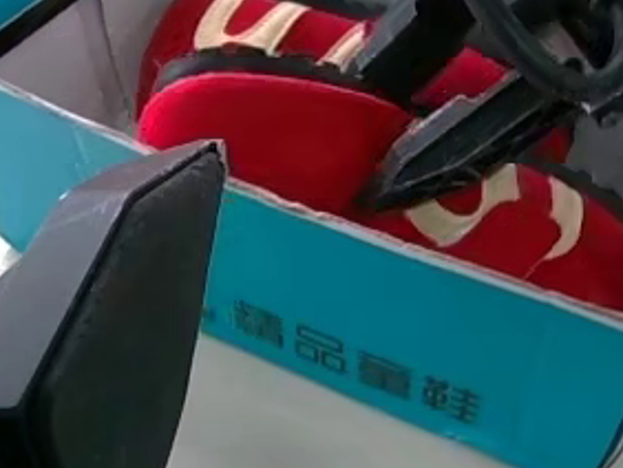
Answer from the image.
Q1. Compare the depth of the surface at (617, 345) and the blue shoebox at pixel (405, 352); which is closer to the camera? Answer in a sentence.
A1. That would be the surface at (617, 345).

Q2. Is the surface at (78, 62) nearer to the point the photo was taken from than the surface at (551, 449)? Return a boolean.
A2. false

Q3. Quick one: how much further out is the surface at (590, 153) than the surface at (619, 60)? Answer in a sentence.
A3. The surface at (590, 153) is farther by 126mm.

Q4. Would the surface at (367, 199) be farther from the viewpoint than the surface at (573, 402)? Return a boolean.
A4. true

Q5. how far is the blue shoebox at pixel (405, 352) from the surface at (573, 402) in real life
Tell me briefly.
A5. About 47mm.

